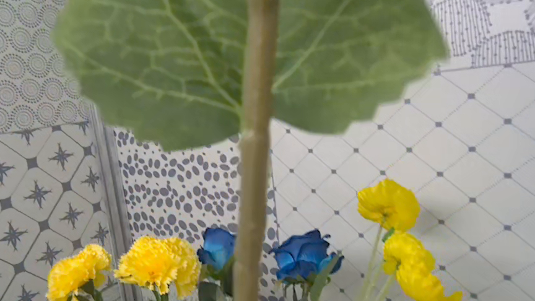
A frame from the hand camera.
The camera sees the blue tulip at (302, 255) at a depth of 419 mm.
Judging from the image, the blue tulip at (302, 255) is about 61 mm long.
